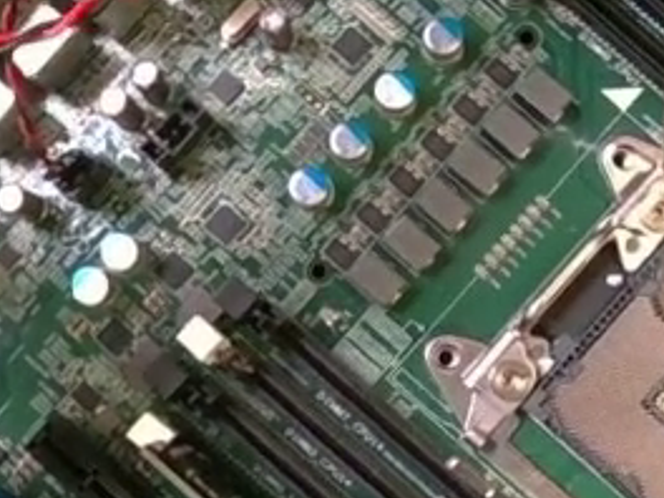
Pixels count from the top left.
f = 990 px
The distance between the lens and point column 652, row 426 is 20 centimetres.
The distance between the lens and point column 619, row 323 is 20 centimetres.
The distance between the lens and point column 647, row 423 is 20 centimetres.
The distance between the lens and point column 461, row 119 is 21 centimetres.
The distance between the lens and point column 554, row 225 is 21 centimetres.
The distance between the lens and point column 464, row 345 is 21 centimetres.
